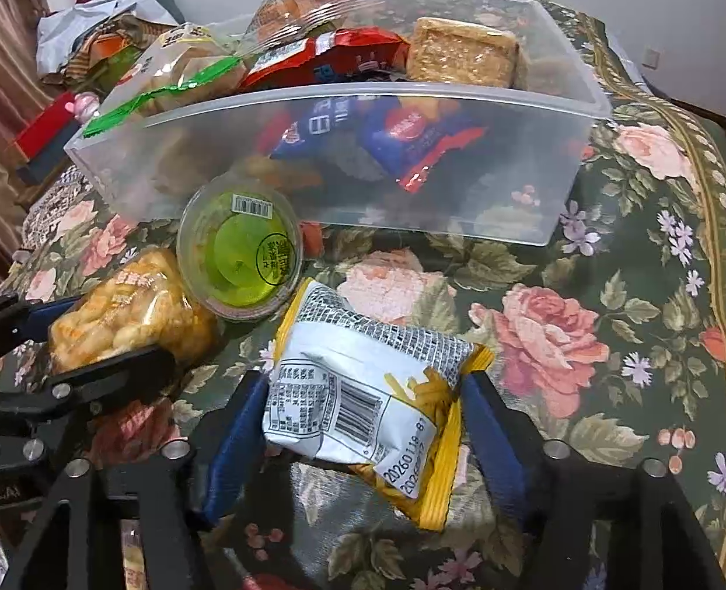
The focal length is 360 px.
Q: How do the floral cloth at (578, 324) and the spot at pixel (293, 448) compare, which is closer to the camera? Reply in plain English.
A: Comparing the floral cloth at (578, 324) with the spot at pixel (293, 448), the nearer to the camera is the spot at pixel (293, 448).
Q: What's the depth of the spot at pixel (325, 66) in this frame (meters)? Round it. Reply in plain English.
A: The camera is separated from the spot at pixel (325, 66) by 0.14 meters.
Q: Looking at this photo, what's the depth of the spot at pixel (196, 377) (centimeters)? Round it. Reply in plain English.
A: The spot at pixel (196, 377) appears at a camera distance of 13 centimeters.
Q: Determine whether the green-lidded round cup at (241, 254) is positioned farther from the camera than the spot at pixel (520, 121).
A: yes
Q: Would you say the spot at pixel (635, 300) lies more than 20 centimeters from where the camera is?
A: no
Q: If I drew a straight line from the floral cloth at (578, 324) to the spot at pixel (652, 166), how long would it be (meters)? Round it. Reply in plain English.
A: The segment joining the floral cloth at (578, 324) and the spot at pixel (652, 166) has a length of 0.11 meters.
